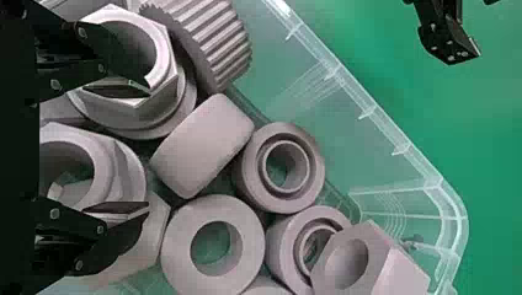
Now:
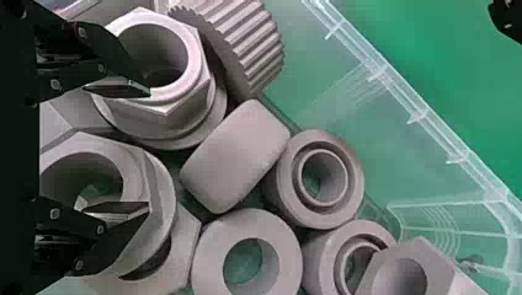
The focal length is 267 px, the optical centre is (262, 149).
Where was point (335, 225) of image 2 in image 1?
[296, 210]
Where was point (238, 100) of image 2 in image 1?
[207, 92]
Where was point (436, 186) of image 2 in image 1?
[386, 174]
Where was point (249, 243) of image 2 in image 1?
[216, 226]
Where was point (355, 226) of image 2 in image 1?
[314, 211]
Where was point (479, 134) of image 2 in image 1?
[437, 127]
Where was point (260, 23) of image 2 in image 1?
[227, 23]
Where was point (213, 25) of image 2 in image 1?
[181, 23]
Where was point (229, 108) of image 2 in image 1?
[199, 100]
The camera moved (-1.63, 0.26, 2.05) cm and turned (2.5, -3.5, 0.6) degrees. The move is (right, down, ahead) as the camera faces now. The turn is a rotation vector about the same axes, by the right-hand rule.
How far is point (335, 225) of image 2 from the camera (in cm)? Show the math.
Match in image 1: (296, 210)
Lens distortion: small
With the camera's turn undone = (296, 210) rotated by (-2.5, 3.5, -0.6) degrees = (314, 223)
Parallax in x = 314 - 335 = -21 px
Pixels from centre = 314 - 262 = 52 px
Depth = (focal length · move right - pixels from centre · move ahead) / parallax = (267 · (-1.63) - 52 · 2.05) / (-21) = (-435.21 - 106.6) / (-21) = -541.81 / (-21) = 25.8 cm
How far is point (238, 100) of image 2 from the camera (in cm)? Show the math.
Match in image 1: (207, 92)
Lens distortion: small
With the camera's turn undone = (207, 92) rotated by (-2.5, 3.5, -0.6) degrees = (224, 105)
Parallax in x = 224 - 238 = -14 px
Pixels from centre = 224 - 262 = -38 px
Depth = (focal length · move right - pixels from centre · move ahead) / parallax = (267 · (-1.63) - (-38) · 2.05) / (-14) = (-435.21 - (-77.9)) / (-14) = -357.31 / (-14) = 25.5 cm
